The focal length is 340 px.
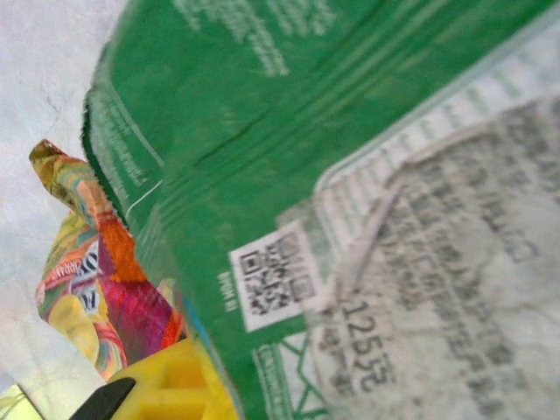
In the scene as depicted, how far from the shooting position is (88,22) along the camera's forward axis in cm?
12.5

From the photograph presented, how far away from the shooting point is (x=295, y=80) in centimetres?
5.9

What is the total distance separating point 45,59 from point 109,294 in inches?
4.21

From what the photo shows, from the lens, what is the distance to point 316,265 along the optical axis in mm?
50

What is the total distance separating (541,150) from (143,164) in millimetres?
68

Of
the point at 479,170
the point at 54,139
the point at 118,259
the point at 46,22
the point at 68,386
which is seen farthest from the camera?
the point at 68,386

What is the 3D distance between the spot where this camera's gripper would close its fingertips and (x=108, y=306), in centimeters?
6.2

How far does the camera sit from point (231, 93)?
6.4cm

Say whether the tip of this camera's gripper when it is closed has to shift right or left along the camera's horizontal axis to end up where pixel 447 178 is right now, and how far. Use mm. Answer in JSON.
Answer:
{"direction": "right", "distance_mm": 22}

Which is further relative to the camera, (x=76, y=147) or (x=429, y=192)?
(x=76, y=147)

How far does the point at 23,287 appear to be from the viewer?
0.25m

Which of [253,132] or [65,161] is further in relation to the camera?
[65,161]

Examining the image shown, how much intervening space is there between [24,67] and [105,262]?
4.31 inches

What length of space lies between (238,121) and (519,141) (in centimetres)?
4.3

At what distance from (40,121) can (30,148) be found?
0.89 inches

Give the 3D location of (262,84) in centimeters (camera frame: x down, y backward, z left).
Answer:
(-2.3, -6.2, 0.2)

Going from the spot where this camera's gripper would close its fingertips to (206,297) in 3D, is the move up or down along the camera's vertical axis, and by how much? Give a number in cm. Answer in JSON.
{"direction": "up", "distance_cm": 2.1}

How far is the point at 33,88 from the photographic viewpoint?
0.16 meters

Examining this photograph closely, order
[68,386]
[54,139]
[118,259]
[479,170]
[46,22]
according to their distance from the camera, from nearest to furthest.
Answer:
1. [479,170]
2. [118,259]
3. [46,22]
4. [54,139]
5. [68,386]

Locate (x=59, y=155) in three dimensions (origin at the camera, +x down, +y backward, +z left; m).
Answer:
(-0.020, -0.123, 0.078)

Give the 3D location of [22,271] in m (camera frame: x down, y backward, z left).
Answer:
(0.043, -0.243, 0.181)

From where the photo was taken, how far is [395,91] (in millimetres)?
52

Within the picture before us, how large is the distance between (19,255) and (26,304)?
0.05 meters

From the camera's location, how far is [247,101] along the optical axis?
62 mm

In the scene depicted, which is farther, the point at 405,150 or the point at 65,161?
the point at 65,161

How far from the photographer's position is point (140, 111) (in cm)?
7.2

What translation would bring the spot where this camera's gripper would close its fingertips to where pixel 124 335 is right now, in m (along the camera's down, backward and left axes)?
(0.007, -0.022, 0.052)
